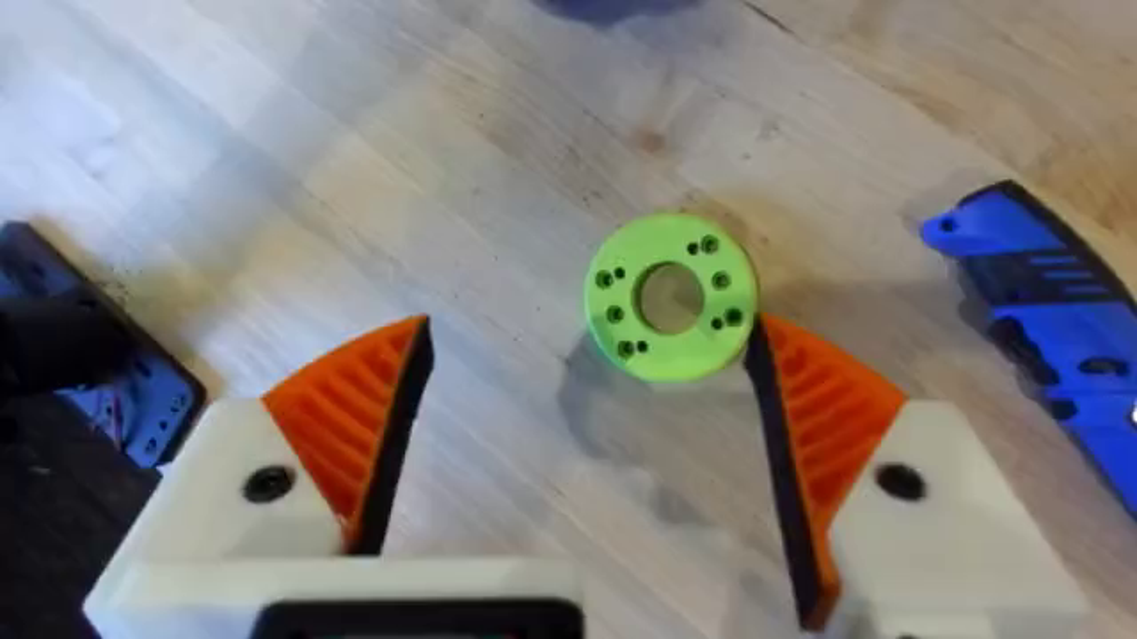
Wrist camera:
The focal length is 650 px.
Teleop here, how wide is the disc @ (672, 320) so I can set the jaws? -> 8.8 centimeters
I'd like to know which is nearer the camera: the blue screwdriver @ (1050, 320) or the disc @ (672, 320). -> the blue screwdriver
